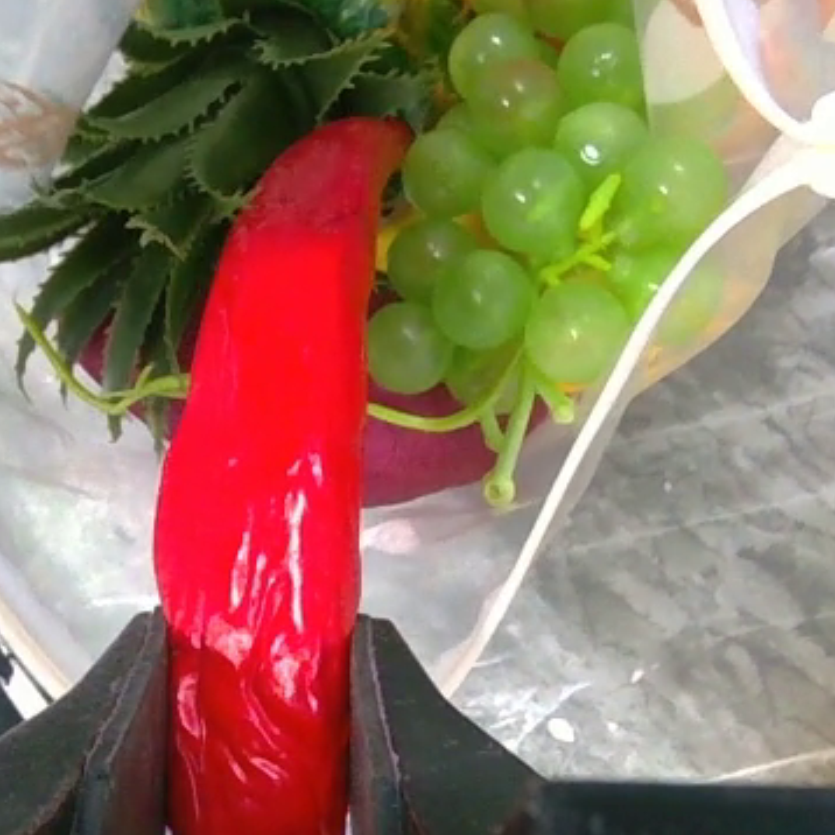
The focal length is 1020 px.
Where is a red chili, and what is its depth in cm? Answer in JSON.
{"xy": [262, 465], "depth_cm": 12.7}
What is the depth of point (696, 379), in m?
0.305
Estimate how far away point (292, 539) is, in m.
0.126
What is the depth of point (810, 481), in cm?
30.0
